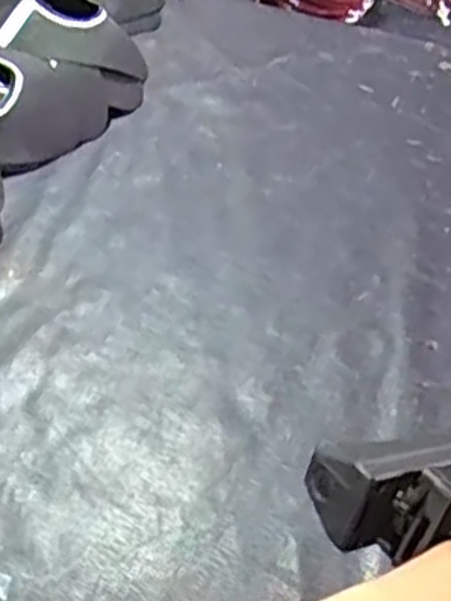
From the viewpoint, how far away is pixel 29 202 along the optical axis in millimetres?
839

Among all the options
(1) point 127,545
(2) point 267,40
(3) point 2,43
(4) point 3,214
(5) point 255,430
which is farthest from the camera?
(2) point 267,40

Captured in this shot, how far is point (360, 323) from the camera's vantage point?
73.7 centimetres

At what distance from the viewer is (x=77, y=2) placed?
0.95 meters

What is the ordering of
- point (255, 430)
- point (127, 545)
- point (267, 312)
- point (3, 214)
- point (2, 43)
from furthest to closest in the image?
1. point (2, 43)
2. point (3, 214)
3. point (267, 312)
4. point (255, 430)
5. point (127, 545)

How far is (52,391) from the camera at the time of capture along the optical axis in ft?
2.29

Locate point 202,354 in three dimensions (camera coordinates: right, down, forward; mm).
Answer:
(-19, 44, 713)

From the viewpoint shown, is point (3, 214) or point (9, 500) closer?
point (9, 500)

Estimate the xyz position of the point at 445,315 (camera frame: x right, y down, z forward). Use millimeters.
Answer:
(182, 12, 730)

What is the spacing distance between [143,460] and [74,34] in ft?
1.67

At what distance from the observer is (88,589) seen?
579mm

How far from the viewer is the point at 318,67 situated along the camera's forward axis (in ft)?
3.27

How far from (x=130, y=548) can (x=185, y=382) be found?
5.67 inches

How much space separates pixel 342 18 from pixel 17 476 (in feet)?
2.43

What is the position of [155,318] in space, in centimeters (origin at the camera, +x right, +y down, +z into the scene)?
(-6.1, 1.5, 75.1)

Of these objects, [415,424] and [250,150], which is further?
[250,150]

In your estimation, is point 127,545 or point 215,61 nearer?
point 127,545

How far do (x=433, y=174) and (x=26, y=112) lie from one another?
414mm

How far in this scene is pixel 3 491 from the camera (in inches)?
24.95

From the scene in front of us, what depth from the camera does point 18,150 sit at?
88.1 cm

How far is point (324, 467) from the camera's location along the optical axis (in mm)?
320

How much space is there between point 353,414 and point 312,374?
50mm

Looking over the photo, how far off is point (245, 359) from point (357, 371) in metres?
0.09
